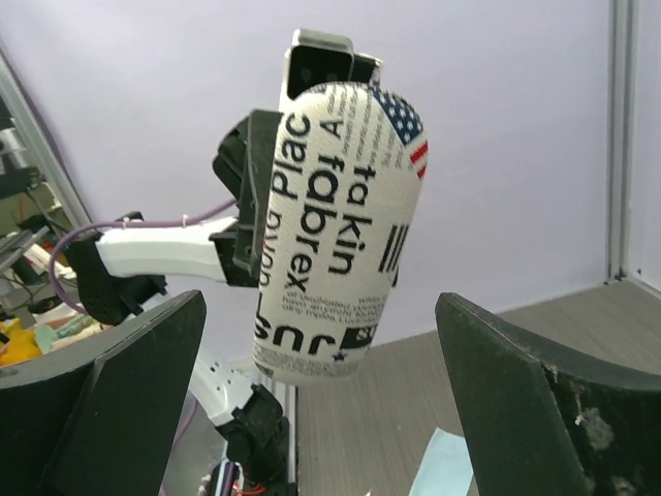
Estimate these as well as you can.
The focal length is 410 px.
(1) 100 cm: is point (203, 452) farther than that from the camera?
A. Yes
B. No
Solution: B
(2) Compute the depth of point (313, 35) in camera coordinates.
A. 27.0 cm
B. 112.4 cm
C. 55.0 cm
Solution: A
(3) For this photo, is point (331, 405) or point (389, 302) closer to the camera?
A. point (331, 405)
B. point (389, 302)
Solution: A
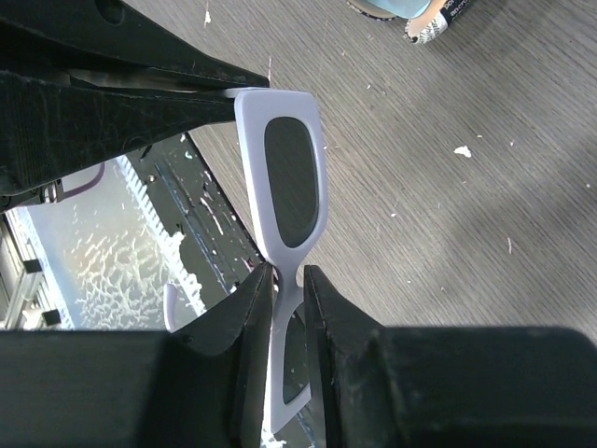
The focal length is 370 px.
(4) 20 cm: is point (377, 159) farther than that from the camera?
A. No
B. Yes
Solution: B
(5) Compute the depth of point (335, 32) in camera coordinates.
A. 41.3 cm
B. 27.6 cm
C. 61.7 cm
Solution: B
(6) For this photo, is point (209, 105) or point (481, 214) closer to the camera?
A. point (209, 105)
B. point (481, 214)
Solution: A
